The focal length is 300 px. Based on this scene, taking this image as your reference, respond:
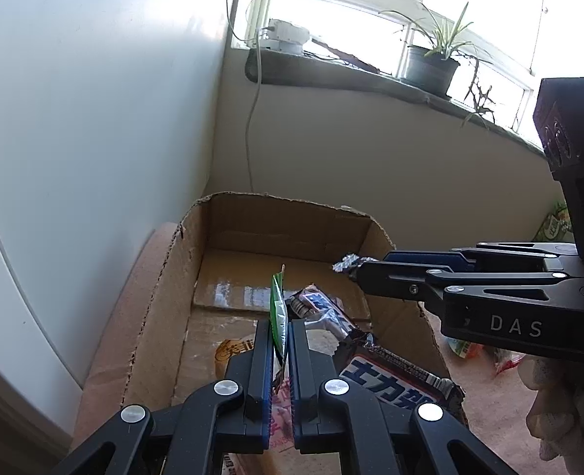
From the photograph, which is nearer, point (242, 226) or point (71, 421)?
point (71, 421)

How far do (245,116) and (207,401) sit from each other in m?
0.64

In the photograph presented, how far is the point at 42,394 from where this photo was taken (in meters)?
0.10

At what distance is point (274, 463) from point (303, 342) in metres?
0.07

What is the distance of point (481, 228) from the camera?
0.84 meters

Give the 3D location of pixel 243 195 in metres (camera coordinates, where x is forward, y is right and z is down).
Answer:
(0.264, -0.043, -0.038)

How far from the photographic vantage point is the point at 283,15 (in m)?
1.07

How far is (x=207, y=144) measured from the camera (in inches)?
23.10

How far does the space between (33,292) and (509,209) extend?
3.649ft

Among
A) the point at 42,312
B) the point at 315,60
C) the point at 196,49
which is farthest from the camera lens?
the point at 315,60

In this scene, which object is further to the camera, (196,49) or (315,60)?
(315,60)

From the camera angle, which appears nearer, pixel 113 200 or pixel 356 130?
pixel 113 200

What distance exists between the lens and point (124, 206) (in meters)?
0.22

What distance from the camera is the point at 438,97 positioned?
0.62m

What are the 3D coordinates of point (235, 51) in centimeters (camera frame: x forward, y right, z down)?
(55.0, -11.6, -39.9)

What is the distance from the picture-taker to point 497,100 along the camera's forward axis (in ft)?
4.33

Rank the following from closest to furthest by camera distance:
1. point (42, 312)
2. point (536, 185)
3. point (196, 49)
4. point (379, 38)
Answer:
point (42, 312), point (196, 49), point (536, 185), point (379, 38)

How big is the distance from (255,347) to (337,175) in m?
0.66

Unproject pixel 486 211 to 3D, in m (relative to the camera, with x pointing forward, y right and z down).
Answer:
(0.807, 0.616, -0.088)

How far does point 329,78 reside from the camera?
595 millimetres

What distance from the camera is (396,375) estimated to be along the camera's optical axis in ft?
0.45

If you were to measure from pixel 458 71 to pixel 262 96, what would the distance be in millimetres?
554

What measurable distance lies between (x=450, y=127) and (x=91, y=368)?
2.722ft
